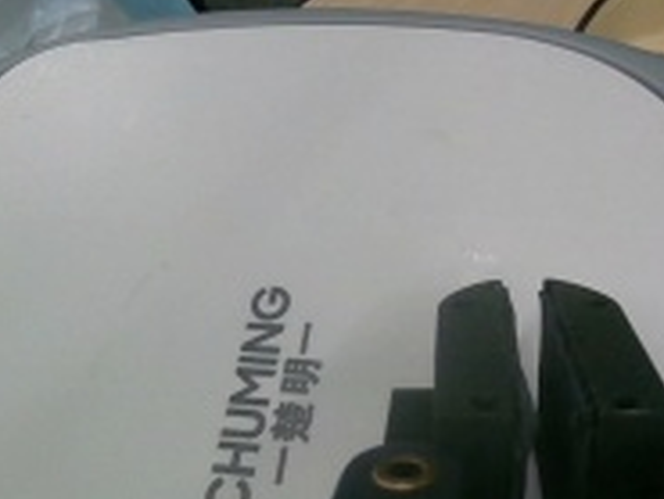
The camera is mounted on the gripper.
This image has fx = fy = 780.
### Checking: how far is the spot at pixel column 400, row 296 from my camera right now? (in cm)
About 10.6 centimetres.

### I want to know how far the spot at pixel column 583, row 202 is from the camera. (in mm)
About 117 millimetres.

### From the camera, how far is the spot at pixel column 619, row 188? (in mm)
About 118 millimetres.

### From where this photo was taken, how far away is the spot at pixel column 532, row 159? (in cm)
About 12.6 centimetres.

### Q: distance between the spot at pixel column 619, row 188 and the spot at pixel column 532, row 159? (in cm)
About 1.5 centimetres.

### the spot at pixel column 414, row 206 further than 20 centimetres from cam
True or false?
False.

